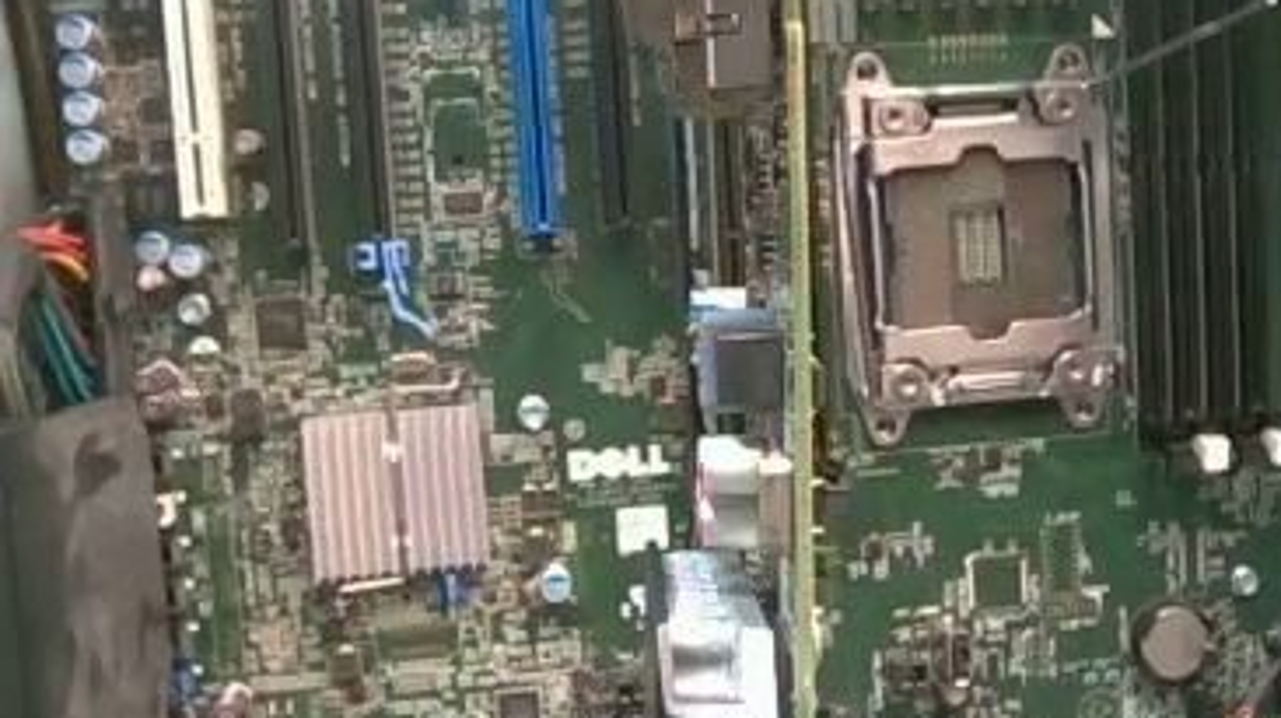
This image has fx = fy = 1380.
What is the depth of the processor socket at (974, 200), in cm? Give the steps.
True size ≈ 8.2 cm
Endpoints: (970, 88), (982, 399)
Apparent size = √((982 - 970)² + (399 - 88)²) = 311 px
Depth = focal length × true size / apparent size = 1380 × 8.2 / 311 = 36.4 cm
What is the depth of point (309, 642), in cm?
35.4
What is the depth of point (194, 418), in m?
0.345
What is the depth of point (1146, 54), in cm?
37.1
